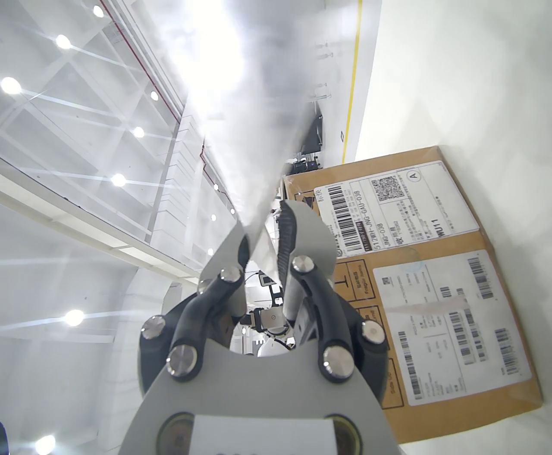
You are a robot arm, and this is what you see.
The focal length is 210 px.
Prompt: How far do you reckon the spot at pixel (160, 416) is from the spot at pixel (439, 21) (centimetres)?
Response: 29.3

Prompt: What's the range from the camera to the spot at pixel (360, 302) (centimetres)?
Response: 16.3

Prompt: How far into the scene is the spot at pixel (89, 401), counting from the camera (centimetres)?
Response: 285.4

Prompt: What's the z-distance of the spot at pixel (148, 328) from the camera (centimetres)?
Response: 6.6

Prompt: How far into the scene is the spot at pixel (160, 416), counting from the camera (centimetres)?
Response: 4.4

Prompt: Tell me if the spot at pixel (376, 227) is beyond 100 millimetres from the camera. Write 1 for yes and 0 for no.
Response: 1

